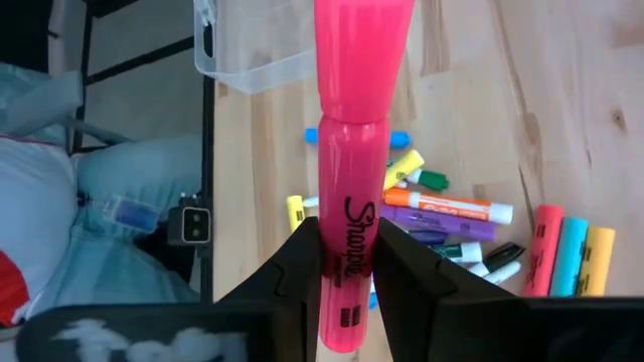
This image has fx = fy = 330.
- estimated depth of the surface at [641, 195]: 273 mm
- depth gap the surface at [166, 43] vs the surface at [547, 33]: 1478 mm
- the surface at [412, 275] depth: 69 mm
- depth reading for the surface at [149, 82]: 1792 mm
